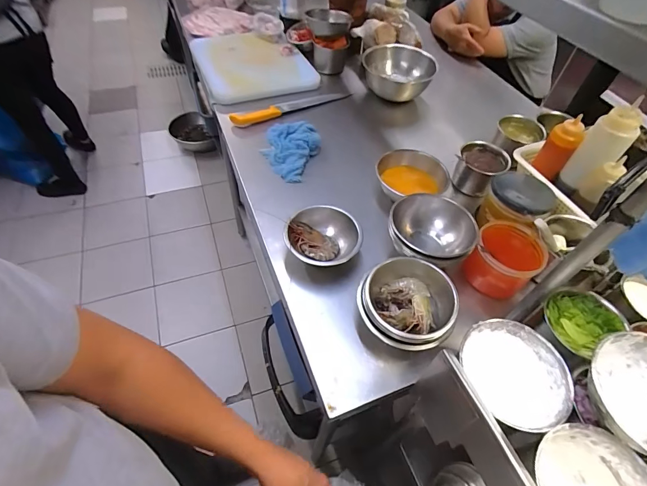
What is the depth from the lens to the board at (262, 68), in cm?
116.5
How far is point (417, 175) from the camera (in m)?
0.820
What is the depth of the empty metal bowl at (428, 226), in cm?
72.4
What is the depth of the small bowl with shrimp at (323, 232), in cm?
74.3
